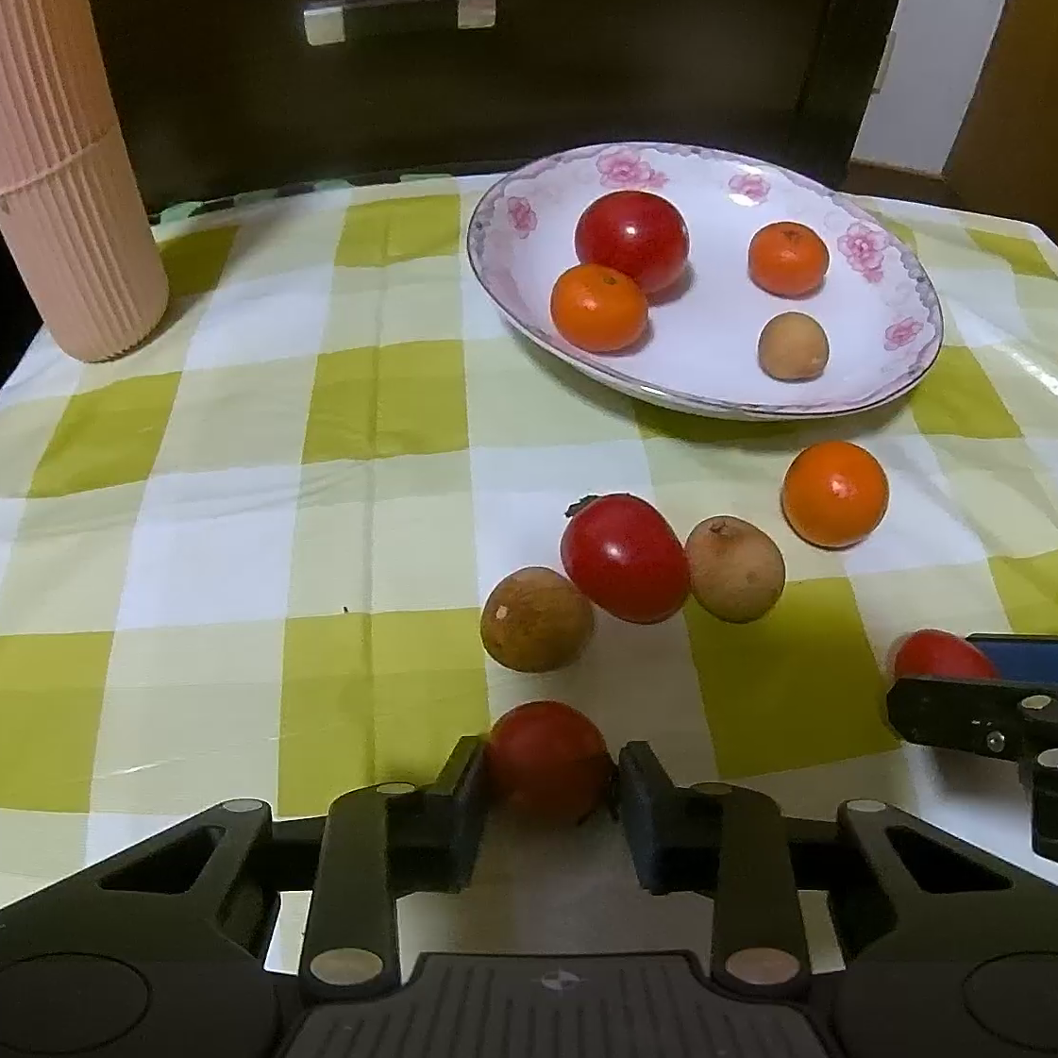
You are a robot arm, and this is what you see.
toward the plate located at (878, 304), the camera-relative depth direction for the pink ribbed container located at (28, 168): farther
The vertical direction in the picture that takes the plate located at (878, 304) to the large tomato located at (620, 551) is down.
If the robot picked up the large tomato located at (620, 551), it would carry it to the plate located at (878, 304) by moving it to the right in the frame.
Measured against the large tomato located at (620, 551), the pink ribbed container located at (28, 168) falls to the left in the image.
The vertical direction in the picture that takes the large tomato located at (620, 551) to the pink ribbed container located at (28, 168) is up.
